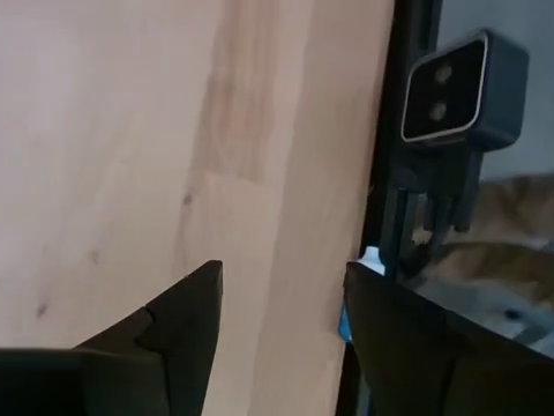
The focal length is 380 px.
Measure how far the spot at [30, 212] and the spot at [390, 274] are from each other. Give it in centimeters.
about 18.3 cm
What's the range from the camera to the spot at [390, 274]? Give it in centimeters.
about 21.3 cm
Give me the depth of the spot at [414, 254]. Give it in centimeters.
about 21.8 cm
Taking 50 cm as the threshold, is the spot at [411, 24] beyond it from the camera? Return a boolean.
false
